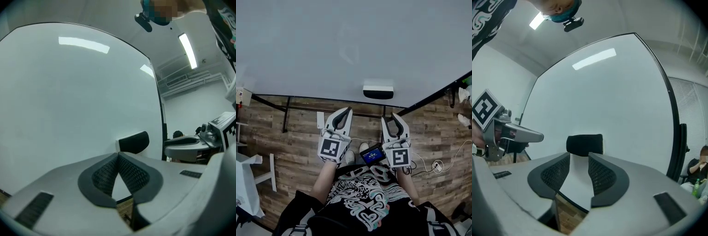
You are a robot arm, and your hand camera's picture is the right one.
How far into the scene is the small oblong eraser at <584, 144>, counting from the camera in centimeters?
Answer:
16.3 cm
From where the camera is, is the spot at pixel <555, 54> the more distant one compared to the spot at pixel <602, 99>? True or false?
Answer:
true
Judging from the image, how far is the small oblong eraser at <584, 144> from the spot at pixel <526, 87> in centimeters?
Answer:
226.1 cm
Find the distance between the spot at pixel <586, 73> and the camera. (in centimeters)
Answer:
28.7 cm
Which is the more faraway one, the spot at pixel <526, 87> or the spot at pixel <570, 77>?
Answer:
the spot at pixel <526, 87>
